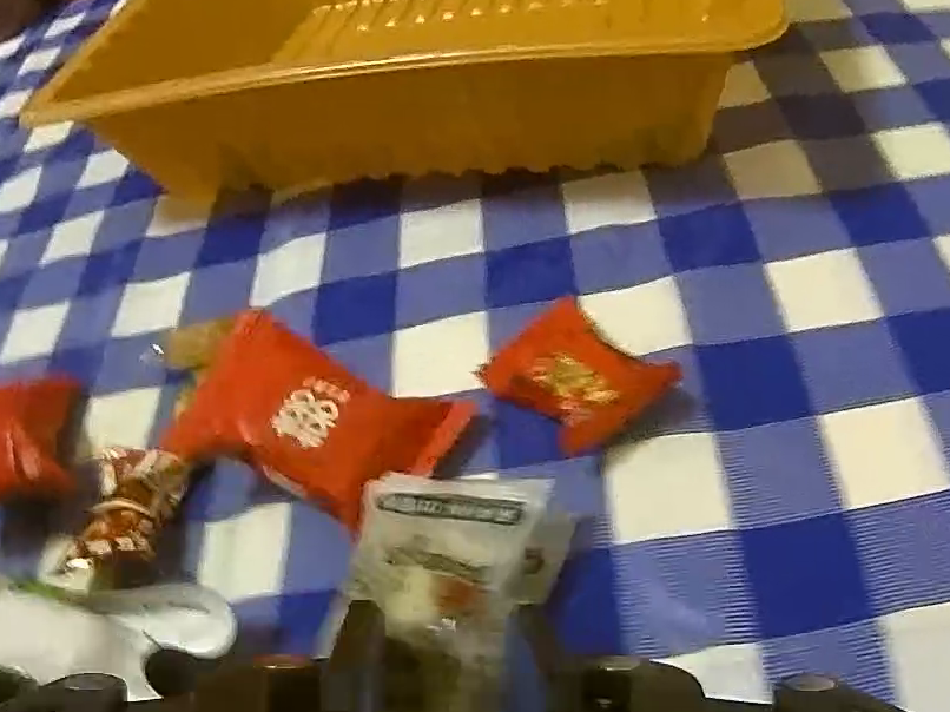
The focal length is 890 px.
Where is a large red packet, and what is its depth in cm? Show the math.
Pixel: (275, 403)
Opposite edges: (290, 490), (343, 369)
Size in the image = √((343 - 290)² + (490 - 369)²) = 132 px
True size ≈ 3.5 cm
Distance from the camera = focal length × true size / size in the image = 890 × 3.5 / 132 = 23.6 cm
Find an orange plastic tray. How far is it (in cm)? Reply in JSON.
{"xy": [543, 5], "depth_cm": 37.6}
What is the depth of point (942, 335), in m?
0.21
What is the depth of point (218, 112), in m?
0.29
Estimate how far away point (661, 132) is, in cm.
26.2
